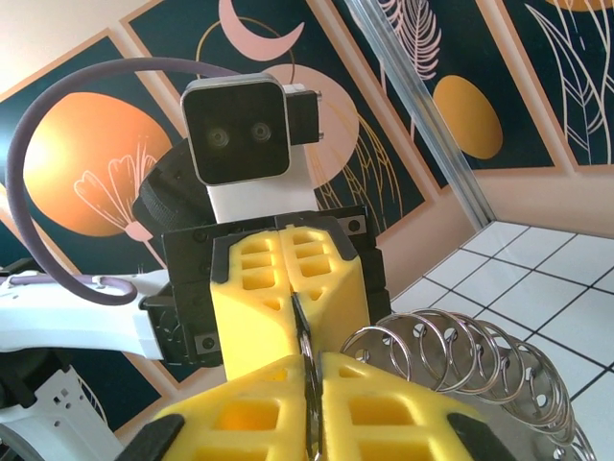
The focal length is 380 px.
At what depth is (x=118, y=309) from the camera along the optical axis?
0.950 ft

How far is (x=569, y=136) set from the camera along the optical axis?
54.8cm

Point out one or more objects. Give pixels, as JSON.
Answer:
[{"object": "keyring", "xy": [480, 360]}]

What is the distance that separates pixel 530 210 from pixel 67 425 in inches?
31.48

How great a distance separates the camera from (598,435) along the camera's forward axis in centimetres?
35.8

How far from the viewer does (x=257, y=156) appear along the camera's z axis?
0.170m

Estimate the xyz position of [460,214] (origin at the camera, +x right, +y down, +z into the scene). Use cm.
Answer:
(34.9, -4.5, 86.1)

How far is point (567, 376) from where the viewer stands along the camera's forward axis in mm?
426

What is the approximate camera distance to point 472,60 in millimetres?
617

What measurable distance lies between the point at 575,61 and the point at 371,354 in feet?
1.762

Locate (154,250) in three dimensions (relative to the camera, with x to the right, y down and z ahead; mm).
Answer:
(-296, 31, 737)

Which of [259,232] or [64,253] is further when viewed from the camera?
[64,253]

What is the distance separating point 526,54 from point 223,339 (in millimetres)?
595

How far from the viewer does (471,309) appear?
2.016 ft

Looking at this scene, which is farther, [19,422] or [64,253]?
[64,253]

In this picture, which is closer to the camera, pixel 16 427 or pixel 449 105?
pixel 16 427

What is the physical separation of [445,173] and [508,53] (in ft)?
1.041

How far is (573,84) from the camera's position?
1.613 ft
